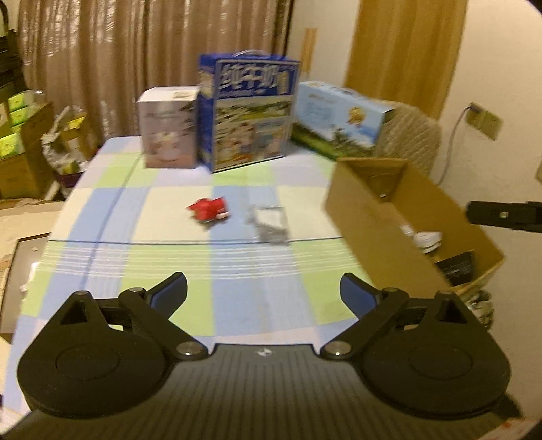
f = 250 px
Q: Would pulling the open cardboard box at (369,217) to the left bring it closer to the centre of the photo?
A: yes
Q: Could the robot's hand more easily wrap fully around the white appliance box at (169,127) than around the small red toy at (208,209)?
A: no
